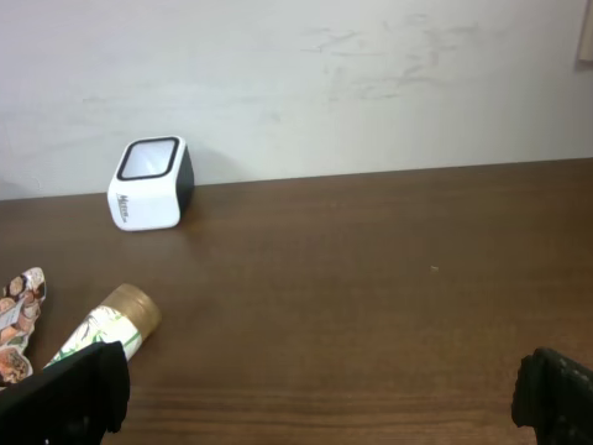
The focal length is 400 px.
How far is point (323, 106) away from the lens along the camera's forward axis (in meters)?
0.58

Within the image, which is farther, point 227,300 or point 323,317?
point 227,300

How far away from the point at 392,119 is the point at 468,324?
35.1 cm

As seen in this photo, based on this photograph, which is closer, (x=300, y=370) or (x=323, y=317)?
(x=300, y=370)

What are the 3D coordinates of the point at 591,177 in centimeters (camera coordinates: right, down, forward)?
(40.8, -6.2, 52.9)

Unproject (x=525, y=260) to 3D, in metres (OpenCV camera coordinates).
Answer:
(0.232, 0.038, 0.392)

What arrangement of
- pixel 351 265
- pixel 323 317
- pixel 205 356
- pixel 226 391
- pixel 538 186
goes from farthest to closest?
pixel 538 186, pixel 351 265, pixel 323 317, pixel 205 356, pixel 226 391

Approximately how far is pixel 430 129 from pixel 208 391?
0.47 m

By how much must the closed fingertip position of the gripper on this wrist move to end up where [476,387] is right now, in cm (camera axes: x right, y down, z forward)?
(12.2, 8.2, 18.1)

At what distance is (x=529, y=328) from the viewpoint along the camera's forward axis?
31.5cm

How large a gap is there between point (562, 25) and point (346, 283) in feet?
1.50

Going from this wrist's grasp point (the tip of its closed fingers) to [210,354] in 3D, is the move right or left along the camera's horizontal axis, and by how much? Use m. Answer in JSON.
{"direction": "left", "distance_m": 0.075}

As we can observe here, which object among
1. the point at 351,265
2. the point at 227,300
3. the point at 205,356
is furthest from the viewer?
the point at 351,265

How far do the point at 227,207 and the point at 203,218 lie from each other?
0.129ft

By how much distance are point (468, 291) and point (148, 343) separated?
0.29 meters

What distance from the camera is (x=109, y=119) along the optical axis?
61.7 centimetres

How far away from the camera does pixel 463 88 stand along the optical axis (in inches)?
21.91

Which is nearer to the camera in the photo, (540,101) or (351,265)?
(351,265)

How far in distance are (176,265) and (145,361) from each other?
142 millimetres

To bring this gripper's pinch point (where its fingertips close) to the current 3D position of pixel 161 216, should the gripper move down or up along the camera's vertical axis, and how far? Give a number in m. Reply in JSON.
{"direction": "up", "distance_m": 0.042}

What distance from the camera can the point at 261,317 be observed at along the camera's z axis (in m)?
0.37

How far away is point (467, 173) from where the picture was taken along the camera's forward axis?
0.58m

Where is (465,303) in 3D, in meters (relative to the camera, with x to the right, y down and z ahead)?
(0.151, 0.072, 0.350)

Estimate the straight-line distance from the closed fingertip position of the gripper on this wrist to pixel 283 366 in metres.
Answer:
0.23

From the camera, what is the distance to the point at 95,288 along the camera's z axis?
44.0 cm

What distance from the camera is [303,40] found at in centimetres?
54.2

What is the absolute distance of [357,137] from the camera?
0.60 metres
